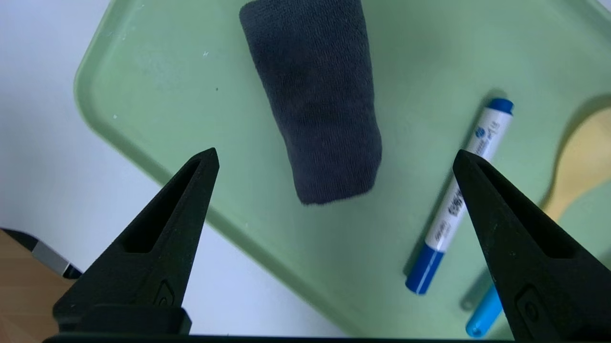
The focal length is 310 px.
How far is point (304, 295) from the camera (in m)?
0.257
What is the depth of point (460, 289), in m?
0.236
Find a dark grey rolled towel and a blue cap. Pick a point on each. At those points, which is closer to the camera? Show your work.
Dark grey rolled towel: at (315, 95), depth ≈ 17.1 cm
Blue cap: at (425, 270), depth ≈ 22.1 cm
Comparison: 17.1 < 22.1
Answer: dark grey rolled towel
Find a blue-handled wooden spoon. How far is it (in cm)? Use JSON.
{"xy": [577, 161], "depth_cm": 19.4}
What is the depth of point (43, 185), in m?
0.274
